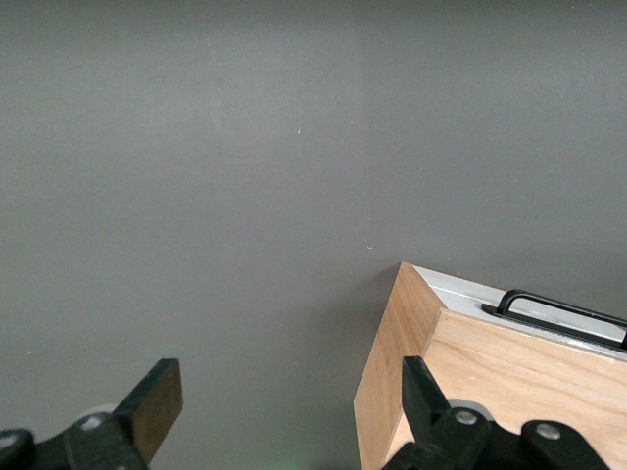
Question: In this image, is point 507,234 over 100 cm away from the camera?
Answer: nope

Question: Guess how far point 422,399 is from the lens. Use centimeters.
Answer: around 12.1 cm

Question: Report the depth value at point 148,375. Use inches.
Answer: around 5.3 in

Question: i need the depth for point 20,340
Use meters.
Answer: around 0.640 m

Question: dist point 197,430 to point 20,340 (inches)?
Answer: around 13.3 in

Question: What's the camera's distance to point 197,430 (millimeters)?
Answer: around 665 mm

